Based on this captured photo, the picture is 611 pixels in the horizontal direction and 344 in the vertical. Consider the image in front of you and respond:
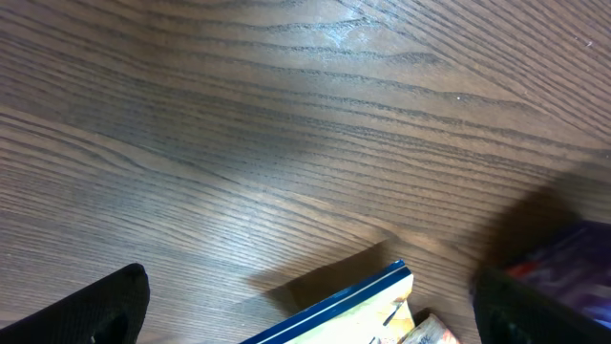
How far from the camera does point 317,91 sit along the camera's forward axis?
7.52 inches

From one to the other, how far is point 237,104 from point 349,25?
80mm

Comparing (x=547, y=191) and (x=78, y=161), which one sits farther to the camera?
(x=547, y=191)

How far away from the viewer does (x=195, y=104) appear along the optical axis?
0.605 ft

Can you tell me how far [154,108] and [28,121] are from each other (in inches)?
2.77

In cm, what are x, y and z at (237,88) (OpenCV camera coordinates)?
(-4.1, -5.0, 18.4)

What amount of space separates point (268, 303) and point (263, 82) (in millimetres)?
181

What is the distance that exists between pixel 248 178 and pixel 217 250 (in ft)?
0.21

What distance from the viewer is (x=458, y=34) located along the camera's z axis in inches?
7.40

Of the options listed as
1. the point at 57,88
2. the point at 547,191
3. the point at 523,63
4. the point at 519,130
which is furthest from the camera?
the point at 547,191

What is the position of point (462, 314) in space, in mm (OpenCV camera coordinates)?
(155, 141, 305)

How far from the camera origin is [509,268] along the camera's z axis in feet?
0.90

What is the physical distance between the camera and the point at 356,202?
9.05 inches

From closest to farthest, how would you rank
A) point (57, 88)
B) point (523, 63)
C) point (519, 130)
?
point (57, 88) → point (523, 63) → point (519, 130)

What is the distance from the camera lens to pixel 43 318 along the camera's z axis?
6.1 cm

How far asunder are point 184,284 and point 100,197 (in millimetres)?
91

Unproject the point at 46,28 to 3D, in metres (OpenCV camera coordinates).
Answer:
(-0.134, -0.074, 0.158)

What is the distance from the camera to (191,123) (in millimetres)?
189

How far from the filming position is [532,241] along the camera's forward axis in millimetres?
274

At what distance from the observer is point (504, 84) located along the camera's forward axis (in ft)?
0.68

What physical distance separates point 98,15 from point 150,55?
29 mm

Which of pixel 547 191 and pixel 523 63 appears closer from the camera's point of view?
pixel 523 63
